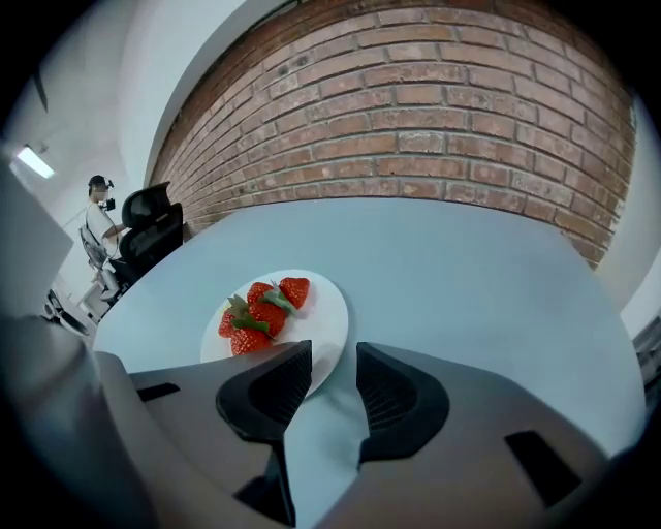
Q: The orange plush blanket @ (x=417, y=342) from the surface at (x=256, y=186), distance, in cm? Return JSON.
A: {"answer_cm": null}
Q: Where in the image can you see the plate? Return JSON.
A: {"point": [323, 311]}
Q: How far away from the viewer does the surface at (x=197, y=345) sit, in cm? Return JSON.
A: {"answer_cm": 13.7}
